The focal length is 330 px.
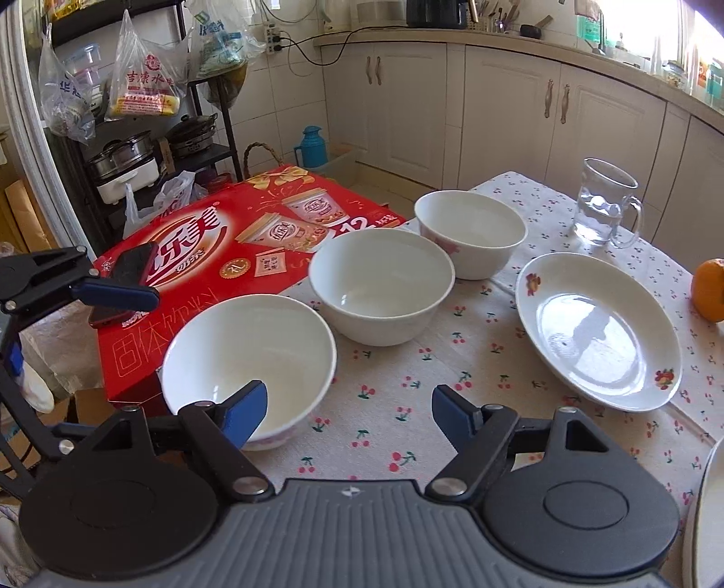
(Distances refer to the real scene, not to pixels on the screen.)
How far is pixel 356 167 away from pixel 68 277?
172.3 cm

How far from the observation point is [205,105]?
47.14 inches

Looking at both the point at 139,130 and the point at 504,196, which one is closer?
the point at 504,196

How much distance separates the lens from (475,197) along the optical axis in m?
0.330

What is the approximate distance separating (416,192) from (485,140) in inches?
18.82

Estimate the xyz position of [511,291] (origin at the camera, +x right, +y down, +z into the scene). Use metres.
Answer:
(0.154, -0.019, 0.299)

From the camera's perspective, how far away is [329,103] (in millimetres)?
1598

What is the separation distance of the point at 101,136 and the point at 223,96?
0.566 metres

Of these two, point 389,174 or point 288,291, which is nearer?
point 288,291

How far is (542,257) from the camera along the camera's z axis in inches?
11.11

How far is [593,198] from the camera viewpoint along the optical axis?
1.044ft

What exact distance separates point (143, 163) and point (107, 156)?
0.449 ft

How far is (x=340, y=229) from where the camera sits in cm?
43.5

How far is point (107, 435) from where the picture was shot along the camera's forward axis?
68mm

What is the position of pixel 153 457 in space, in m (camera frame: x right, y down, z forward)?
(-0.044, 0.033, 0.061)

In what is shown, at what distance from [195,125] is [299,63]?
690mm

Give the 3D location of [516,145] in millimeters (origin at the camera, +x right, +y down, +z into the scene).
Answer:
(602, -601, 1016)

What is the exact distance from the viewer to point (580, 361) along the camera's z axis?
23.4 centimetres

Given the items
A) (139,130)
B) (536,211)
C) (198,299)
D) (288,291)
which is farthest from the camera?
(139,130)

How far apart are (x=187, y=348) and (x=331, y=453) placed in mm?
119

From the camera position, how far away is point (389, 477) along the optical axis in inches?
7.51

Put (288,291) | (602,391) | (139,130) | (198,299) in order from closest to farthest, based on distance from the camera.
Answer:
(602,391) → (288,291) → (198,299) → (139,130)
